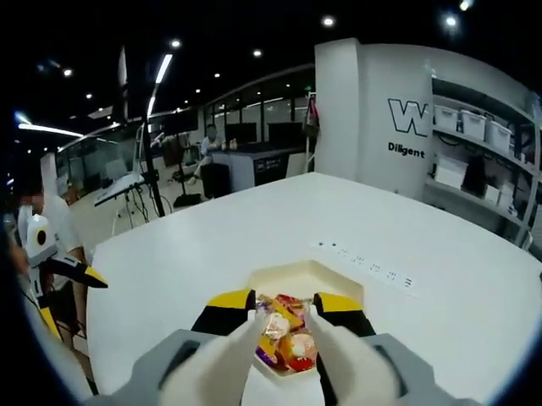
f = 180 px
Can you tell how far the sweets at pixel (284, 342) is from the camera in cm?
17.9 centimetres
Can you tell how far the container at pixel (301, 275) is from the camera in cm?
32.2 centimetres
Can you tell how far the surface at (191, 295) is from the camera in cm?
27.5 centimetres
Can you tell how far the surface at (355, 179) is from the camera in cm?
231.8 centimetres
